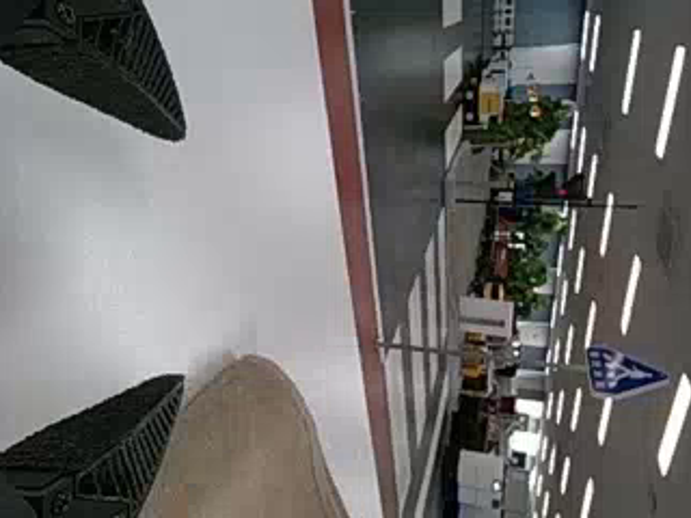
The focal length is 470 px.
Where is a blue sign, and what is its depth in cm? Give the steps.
Position in the image: (622, 376)
Endpoints: (590, 372), (664, 372)
Apparent span = 664 − 590 = 74 px
True span ≈ 46.6 cm
Depth = focal length × true span ÷ apparent span = 470 × 46.6 ÷ 74 = 296.0 cm
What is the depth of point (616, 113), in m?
8.380
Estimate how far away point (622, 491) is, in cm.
635.5
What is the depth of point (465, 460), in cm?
816.2
